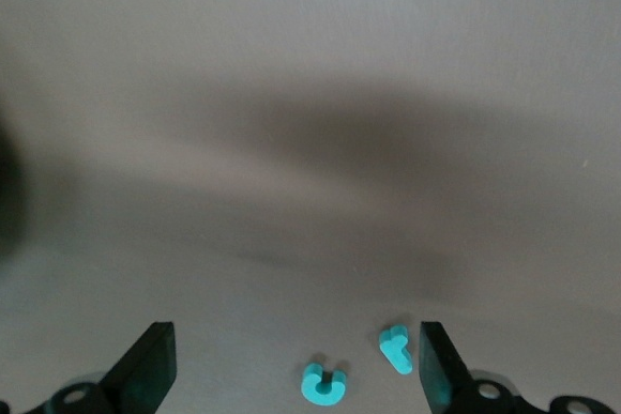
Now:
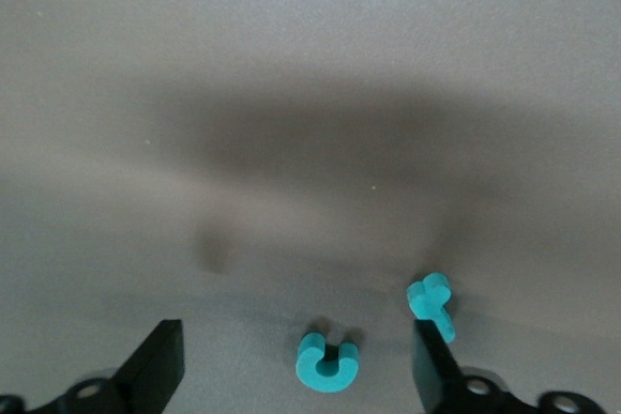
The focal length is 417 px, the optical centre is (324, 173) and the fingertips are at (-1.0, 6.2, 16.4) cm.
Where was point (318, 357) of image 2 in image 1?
[317, 380]
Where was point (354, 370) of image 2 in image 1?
[343, 390]
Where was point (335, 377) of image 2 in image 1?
[329, 394]
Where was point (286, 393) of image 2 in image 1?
[294, 405]
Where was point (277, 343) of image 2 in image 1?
[288, 370]
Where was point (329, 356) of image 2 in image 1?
[325, 380]
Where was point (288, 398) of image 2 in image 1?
[296, 408]
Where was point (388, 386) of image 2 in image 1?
[368, 402]
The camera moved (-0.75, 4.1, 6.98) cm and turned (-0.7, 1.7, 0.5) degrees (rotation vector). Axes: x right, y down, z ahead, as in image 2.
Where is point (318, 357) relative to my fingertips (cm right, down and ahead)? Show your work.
In image 1: (317, 380)
Lens distortion: small, but there's too little parallax to triangulate reliably
Depth by eye ≈ 16.5 cm
Right of the camera = (x - centre x) * depth / focal length = (318 - 324) * 16.5 / 417 = -0.2 cm
Down from the camera = (y - centre y) * depth / focal length = (357 - 173) * 16.5 / 417 = 7.3 cm
Offset = (right, down, depth) - fingertips = (-0.2, 7.3, 16.5) - (-1.0, 6.2, 16.4) = (0.8, 1.1, 0.1) cm
Between the fingers? maybe
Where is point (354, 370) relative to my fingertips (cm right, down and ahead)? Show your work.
In image 1: (343, 390)
Lens distortion: small
Without the rotation = (343, 390) rotated by (0.7, -1.7, -0.5) degrees = (332, 383)
Disparity in x = 332 - 354 = -22 px
Pixels from centre = 332 - 324 = 8 px
Depth = (focal length * move right - pixels from centre * move ahead) / disparity = (417 * (-0.75) - 8 * 6.98) / (-22) = (-312.75 - 55.84) / (-22) = -368.59 / (-22) = 16.8 cm
Right of the camera = (x - centre x) * depth / focal length = (354 - 324) * 16.8 / 417 = 1.2 cm
Down from the camera = (y - centre y) * depth / focal length = (370 - 173) * 16.8 / 417 = 7.9 cm
Offset = (right, down, depth) - fingertips = (1.2, 7.9, 16.8) - (-1.0, 6.2, 16.4) = (2.2, 1.7, 0.4) cm
Between the fingers? no
